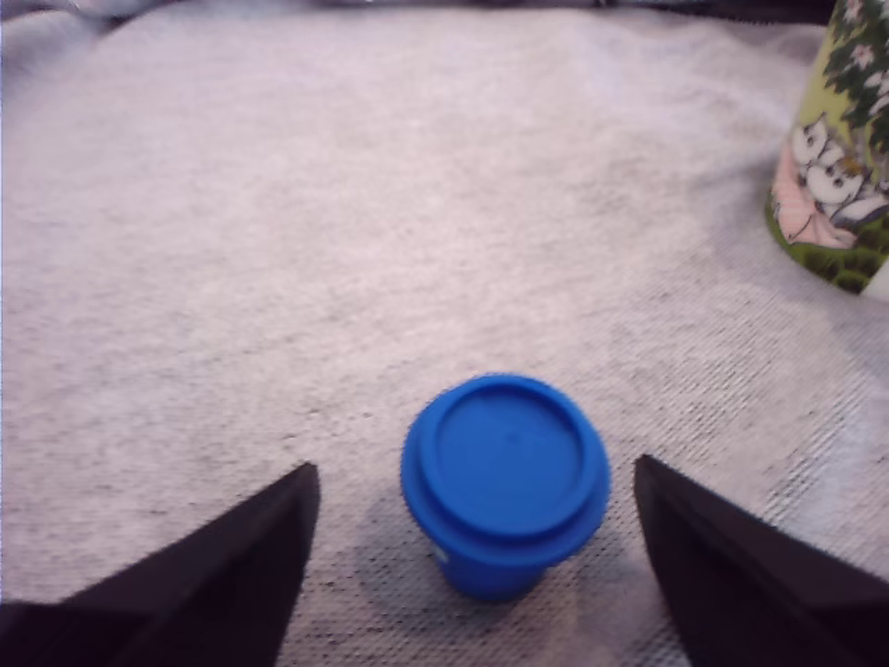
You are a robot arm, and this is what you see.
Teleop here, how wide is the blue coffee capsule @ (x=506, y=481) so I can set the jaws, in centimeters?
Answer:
3 cm wide.
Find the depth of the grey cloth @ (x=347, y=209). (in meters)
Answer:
I'd estimate 0.21 m.
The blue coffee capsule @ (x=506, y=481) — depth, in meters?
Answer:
Maybe 0.10 m.
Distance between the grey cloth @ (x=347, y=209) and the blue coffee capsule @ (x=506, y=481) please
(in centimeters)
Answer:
It comes to 13 cm.
